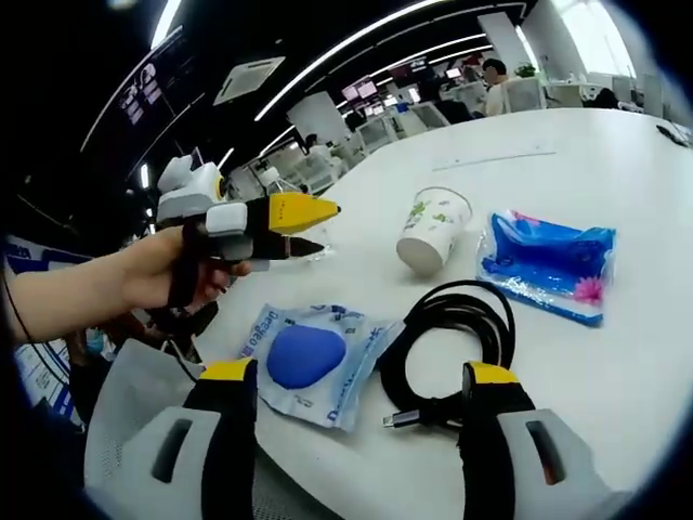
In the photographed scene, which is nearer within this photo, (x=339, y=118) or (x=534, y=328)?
(x=534, y=328)

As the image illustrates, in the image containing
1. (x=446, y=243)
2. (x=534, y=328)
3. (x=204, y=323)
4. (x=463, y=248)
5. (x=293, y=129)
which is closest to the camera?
(x=534, y=328)

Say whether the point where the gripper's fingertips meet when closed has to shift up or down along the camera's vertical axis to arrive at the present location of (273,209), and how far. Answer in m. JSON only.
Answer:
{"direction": "up", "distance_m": 0.093}

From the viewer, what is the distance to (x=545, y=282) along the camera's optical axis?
145 mm

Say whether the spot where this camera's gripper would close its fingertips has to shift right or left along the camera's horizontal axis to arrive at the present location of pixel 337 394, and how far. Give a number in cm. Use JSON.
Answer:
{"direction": "left", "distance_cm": 2.7}

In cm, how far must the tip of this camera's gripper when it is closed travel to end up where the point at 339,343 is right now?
8.7

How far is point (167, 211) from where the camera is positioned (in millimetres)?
156

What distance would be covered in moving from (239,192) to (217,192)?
5.70 meters

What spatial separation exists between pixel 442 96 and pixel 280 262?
196.2cm

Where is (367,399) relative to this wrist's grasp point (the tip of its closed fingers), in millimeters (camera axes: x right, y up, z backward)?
(-3, -54, -34)

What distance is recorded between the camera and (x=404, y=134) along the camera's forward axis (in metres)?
4.63

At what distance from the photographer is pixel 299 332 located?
252mm

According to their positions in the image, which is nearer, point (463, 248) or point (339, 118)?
point (463, 248)

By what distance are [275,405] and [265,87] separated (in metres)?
4.97

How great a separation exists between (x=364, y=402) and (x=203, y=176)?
256mm

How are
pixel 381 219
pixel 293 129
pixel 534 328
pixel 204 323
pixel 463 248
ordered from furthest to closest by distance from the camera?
pixel 293 129, pixel 204 323, pixel 381 219, pixel 463 248, pixel 534 328

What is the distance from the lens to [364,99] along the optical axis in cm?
289.0

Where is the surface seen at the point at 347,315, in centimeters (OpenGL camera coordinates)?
(-1.0, -5.4, -23.5)

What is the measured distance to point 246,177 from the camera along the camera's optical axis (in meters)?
4.93

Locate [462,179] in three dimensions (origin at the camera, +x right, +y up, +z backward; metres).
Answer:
(0.200, 0.160, -0.376)

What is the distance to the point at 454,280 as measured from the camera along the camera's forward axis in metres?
0.21

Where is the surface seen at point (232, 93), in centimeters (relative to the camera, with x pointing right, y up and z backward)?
(-184.6, 253.0, -229.1)

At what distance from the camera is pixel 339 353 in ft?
0.65

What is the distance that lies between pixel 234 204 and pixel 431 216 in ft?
0.59

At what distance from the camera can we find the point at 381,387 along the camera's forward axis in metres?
0.17

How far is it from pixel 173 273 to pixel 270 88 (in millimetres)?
5011

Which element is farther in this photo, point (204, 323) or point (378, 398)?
point (204, 323)
